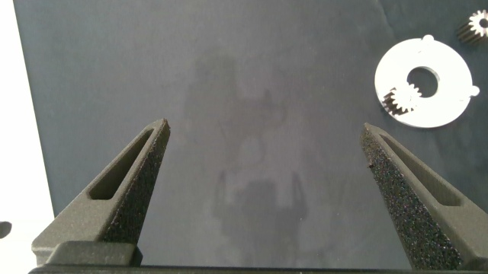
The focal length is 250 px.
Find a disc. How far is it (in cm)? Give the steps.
Position in the image: (450, 84)
Opposite edges: (389, 49), (457, 117)
Apparent size = sqrt((457 - 389)^2 + (117 - 49)^2) = 96 px
Physical size ≈ 14.2 cm
Distance = focal length * physical size / apparent size = 250 * 14.2 / 96 = 37.0 cm
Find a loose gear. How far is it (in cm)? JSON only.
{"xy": [476, 27], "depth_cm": 36.6}
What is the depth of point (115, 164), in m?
0.09
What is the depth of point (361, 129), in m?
0.37
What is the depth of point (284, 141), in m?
0.37
